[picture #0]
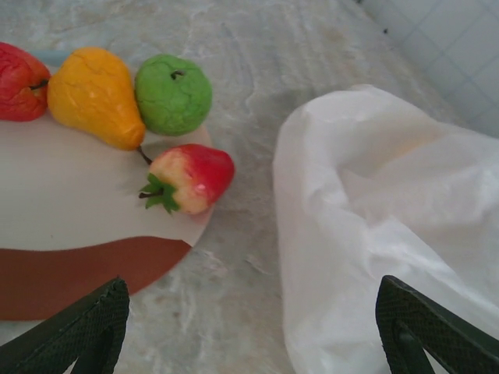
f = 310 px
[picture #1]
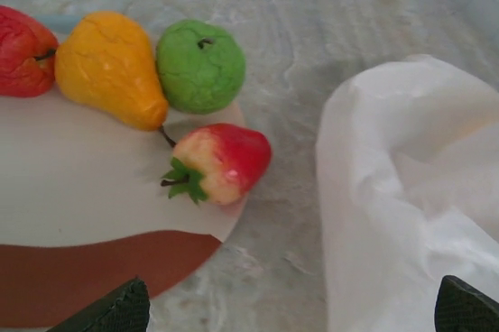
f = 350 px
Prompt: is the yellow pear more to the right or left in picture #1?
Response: left

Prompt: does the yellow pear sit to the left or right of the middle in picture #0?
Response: left

